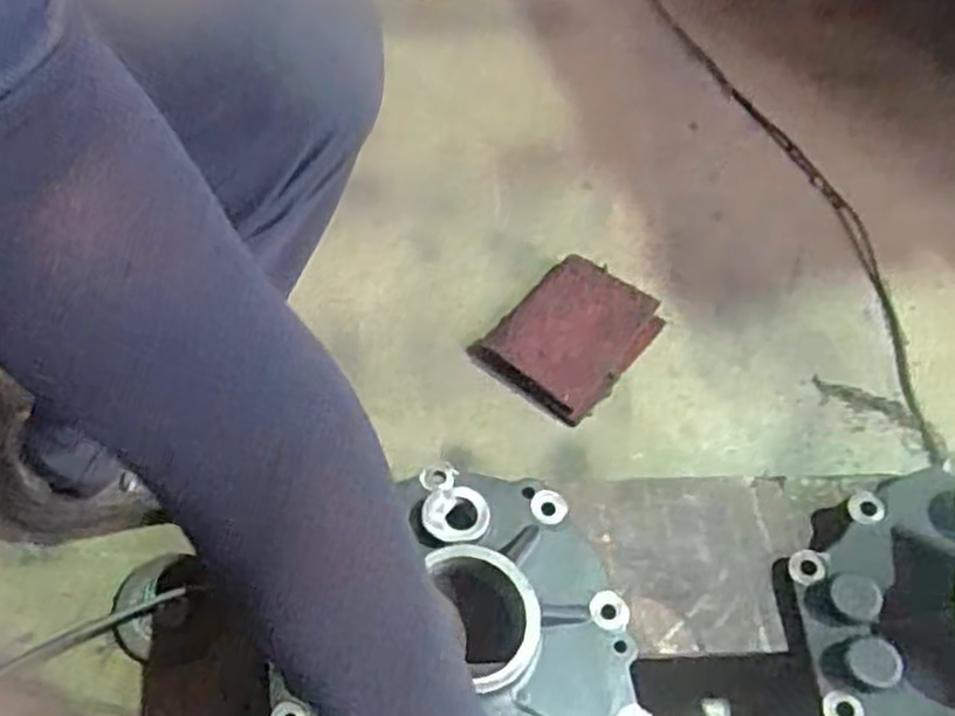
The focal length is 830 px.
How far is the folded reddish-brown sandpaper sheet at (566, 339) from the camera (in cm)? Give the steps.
Endpoints: (618, 278), (521, 396)
Real size ~ 14.8 cm
Size in the image = sqrt((618 - 521)**2 + (396 - 278)**2) = 153 px
Distance = focal length * real size / size in the image = 830 * 14.8 / 153 = 80.3 cm
